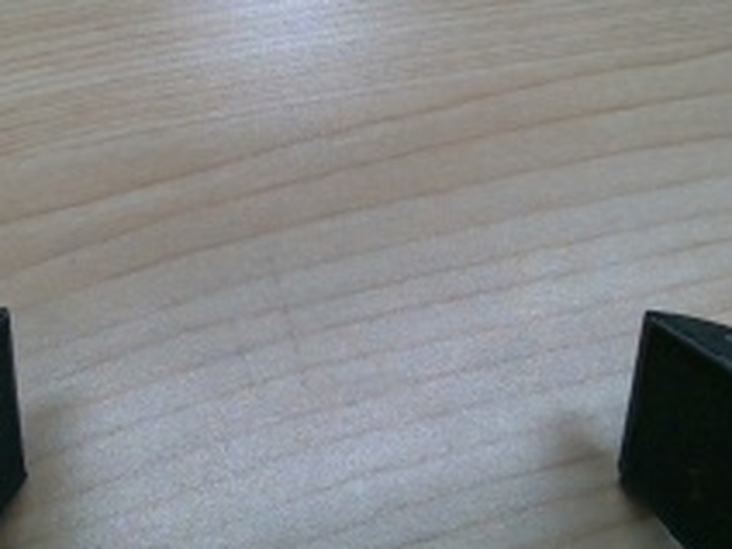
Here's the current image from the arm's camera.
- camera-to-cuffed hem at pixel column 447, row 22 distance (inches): Not in view.
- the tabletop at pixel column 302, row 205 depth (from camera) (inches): 4.8
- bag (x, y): No bag in this image.
